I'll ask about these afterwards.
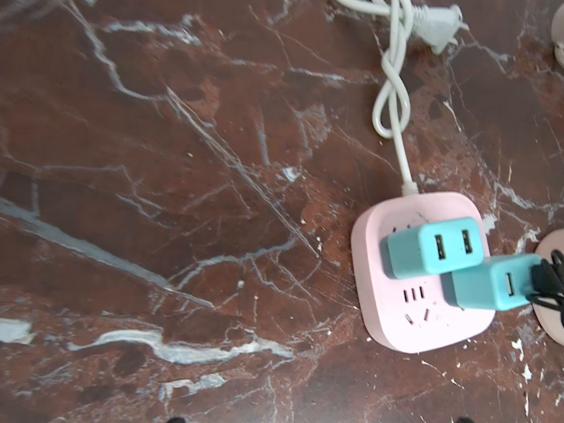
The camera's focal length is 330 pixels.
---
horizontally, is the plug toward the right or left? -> right
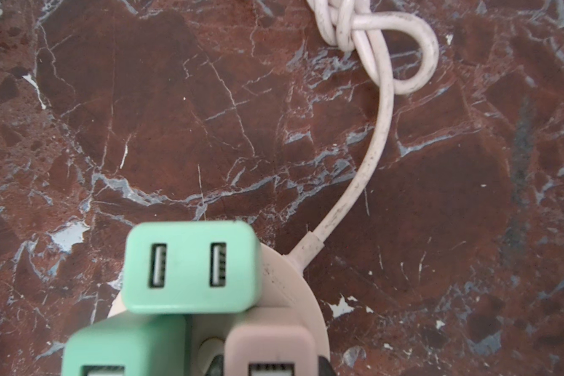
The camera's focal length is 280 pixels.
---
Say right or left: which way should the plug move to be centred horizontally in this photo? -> right
